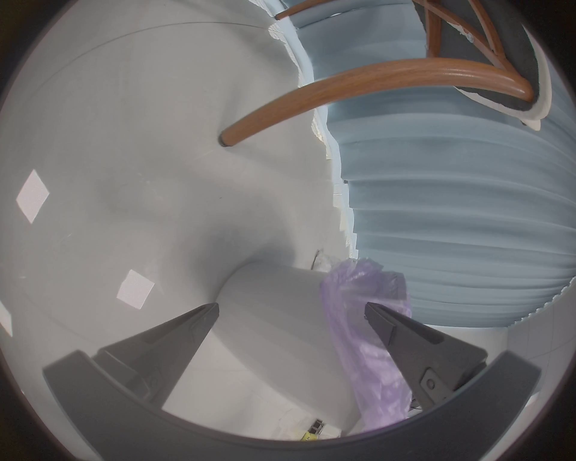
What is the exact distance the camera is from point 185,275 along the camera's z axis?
17.9cm

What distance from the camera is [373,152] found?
1.706 feet

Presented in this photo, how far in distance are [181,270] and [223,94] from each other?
0.271 metres

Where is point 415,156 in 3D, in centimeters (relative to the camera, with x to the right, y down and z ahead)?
(46.5, -27.2, 43.5)

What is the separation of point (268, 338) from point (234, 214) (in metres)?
0.183

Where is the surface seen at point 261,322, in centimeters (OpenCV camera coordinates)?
(-3.1, 10.6, 16.2)

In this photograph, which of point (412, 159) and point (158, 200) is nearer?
point (158, 200)

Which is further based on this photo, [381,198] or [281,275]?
[381,198]

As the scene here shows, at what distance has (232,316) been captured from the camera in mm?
186

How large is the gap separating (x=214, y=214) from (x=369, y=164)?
0.584 meters

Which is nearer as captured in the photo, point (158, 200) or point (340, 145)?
point (158, 200)

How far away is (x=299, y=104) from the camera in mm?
134

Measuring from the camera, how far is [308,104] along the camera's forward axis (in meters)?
0.132

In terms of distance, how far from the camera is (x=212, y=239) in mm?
212

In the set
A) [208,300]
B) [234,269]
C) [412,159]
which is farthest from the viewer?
[412,159]

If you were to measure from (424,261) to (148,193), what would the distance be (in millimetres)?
1288

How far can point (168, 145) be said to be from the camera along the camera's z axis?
142 millimetres

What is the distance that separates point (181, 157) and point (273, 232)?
216 millimetres

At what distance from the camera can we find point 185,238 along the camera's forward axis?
0.177m

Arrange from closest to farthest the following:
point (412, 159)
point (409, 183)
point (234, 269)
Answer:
point (234, 269), point (412, 159), point (409, 183)

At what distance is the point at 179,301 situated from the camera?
16.9 centimetres

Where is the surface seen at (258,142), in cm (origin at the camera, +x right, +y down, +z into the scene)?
(-5.7, -16.6, 26.5)

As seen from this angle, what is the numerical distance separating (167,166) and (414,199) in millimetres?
805
